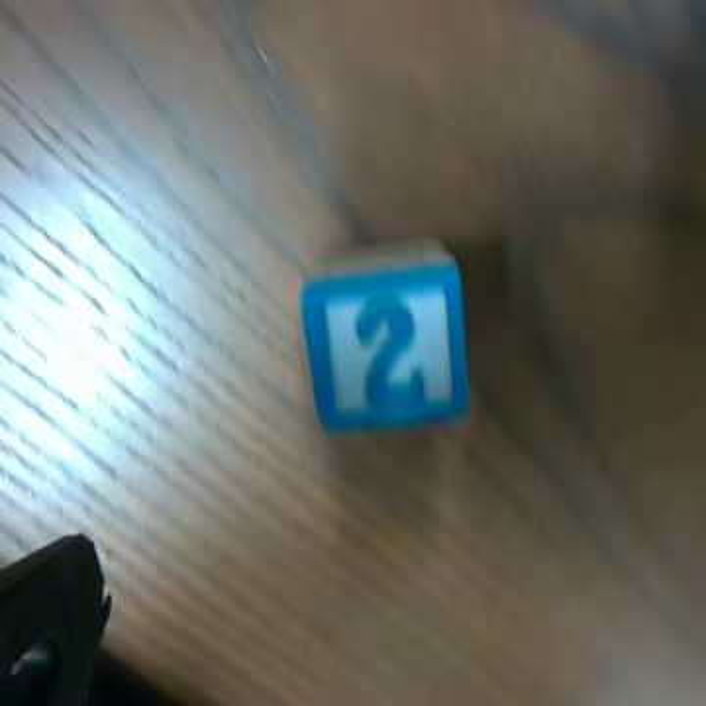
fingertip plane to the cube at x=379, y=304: 4.0 centimetres
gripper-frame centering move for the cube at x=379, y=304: 0.4 centimetres left, then 2.9 centimetres up
